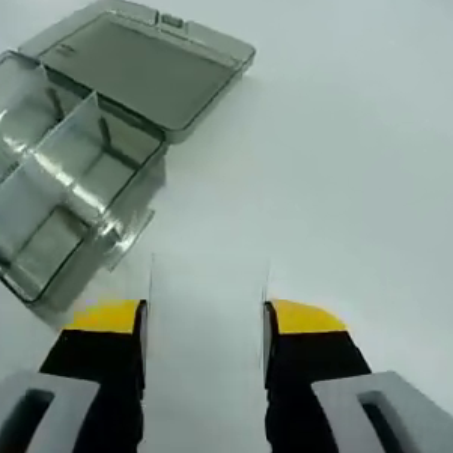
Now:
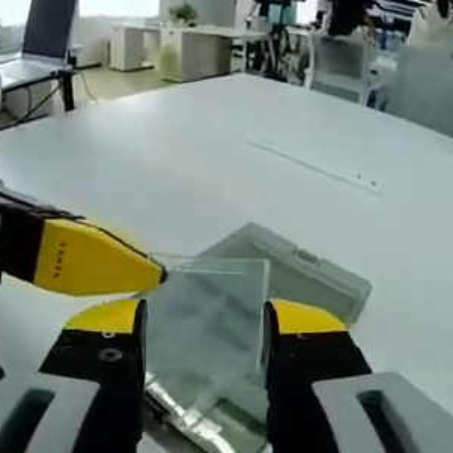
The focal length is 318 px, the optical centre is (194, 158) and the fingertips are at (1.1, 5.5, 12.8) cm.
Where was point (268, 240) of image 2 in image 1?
[127, 11]
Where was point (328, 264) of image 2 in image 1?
[198, 27]
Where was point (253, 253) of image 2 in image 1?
[108, 28]
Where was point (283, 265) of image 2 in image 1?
[141, 35]
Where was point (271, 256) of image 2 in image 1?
[128, 28]
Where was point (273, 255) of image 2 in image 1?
[131, 27]
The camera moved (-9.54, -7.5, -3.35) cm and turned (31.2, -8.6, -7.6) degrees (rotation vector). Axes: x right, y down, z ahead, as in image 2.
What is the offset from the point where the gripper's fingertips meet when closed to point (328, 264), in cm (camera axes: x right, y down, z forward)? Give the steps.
In image 1: (198, 27)
Lens distortion: too large to triangulate
Estimated depth ≈ 31.2 cm
Right of the camera ≈ 14.6 cm
Down from the camera ≈ 11.5 cm
Offset = (right, down, depth) - fingertips = (14.6, 11.5, 31.2) - (1.1, 5.5, 12.8) = (13.5, 6.0, 18.4) cm
Between the fingers? no
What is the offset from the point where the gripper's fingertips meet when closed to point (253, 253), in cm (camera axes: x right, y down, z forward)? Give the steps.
In image 1: (108, 28)
Lens distortion: too large to triangulate
Estimated depth ≈ 34.0 cm
Right of the camera ≈ 6.6 cm
Down from the camera ≈ 10.6 cm
Offset = (right, down, depth) - fingertips = (6.6, 10.6, 34.0) - (1.1, 5.5, 12.8) = (5.5, 5.1, 21.2) cm
Between the fingers? no
